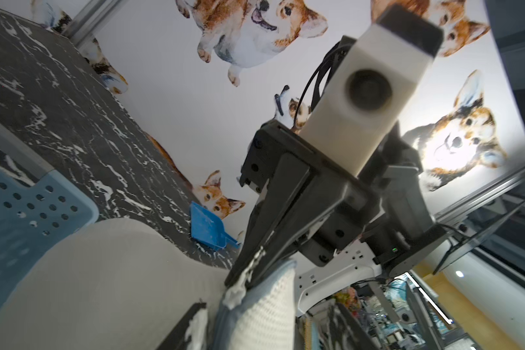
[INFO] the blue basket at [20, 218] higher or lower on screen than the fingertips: Higher
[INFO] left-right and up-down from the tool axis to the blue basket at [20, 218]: Left 28cm, down 5cm
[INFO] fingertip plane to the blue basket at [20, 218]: 14cm
